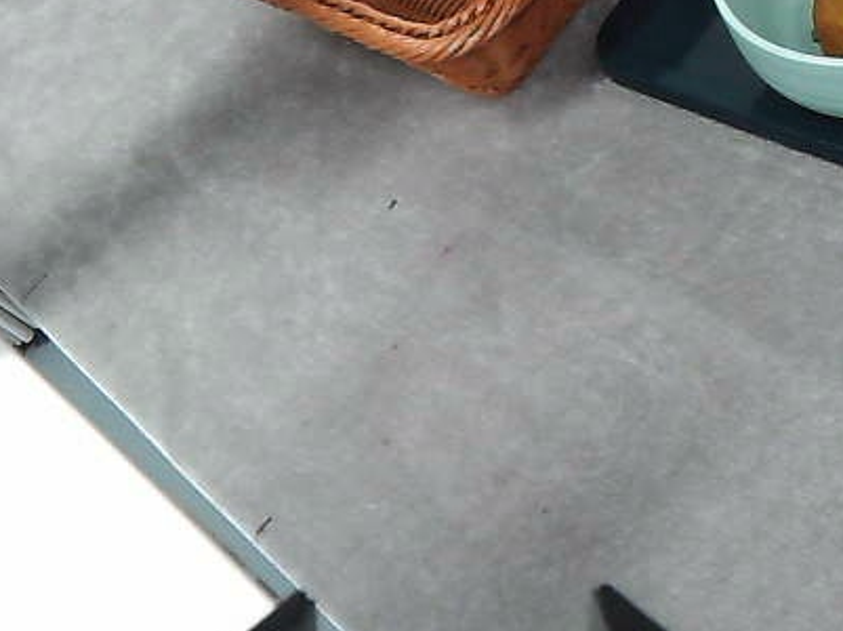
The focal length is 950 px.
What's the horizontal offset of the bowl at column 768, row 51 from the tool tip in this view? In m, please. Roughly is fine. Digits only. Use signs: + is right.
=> +0.11
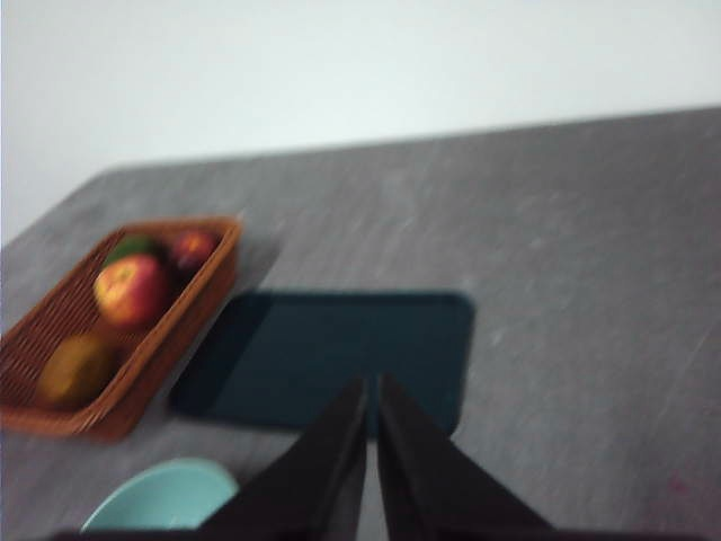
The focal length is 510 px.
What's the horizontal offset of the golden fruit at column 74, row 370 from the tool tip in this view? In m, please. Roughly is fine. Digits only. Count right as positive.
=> -0.27
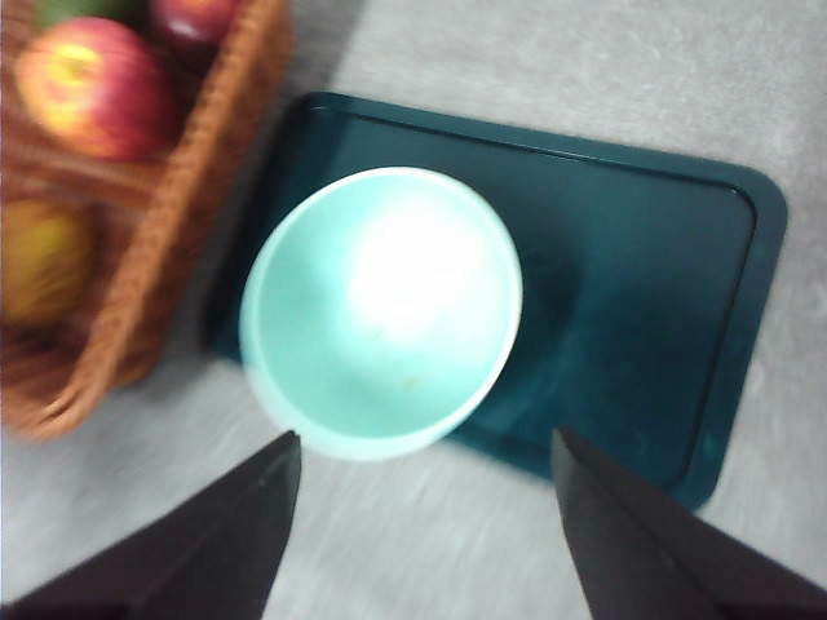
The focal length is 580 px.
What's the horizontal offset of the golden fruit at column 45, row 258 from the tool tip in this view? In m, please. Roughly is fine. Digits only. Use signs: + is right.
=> -0.20
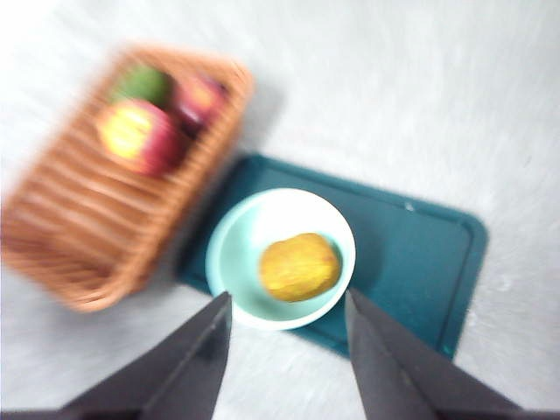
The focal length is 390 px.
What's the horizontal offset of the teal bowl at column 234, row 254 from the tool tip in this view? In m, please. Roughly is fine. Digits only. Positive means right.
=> -0.05
